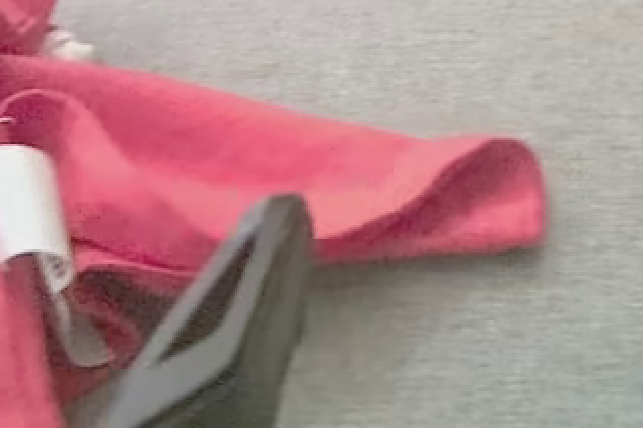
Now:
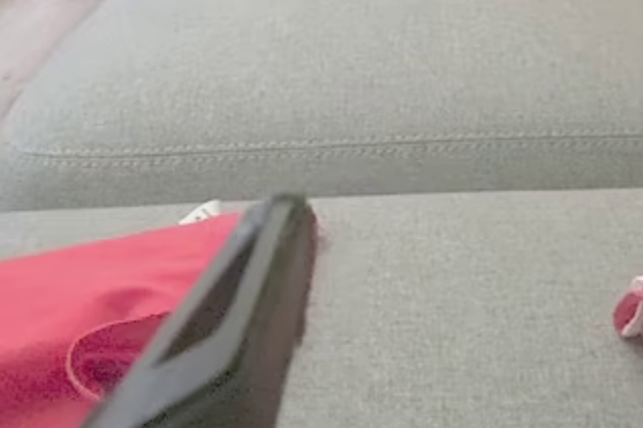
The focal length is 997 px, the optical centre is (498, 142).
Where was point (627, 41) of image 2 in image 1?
out of view
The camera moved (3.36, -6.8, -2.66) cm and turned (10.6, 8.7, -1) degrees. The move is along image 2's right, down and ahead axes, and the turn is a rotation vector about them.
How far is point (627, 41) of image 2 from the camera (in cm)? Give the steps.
Match in image 1: out of view, so can't triangulate
Depth by eye ~ 71.9 cm
